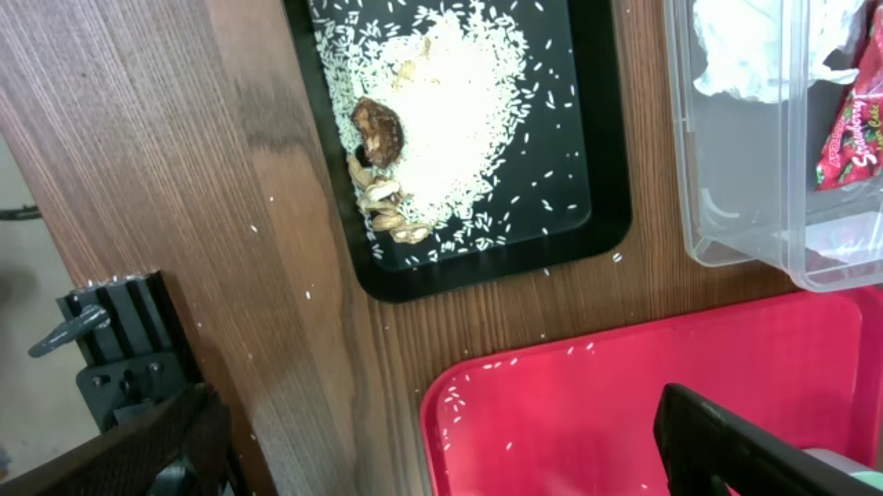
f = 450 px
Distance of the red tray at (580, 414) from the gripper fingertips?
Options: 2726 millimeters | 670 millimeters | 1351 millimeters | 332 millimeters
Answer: 332 millimeters
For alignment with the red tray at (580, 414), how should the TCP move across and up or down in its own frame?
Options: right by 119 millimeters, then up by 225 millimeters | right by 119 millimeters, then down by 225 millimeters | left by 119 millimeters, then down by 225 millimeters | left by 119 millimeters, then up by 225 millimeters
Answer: right by 119 millimeters, then down by 225 millimeters
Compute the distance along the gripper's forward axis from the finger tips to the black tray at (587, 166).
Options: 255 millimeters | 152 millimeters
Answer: 255 millimeters
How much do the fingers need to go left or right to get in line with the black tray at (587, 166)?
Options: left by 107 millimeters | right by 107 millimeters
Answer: right by 107 millimeters
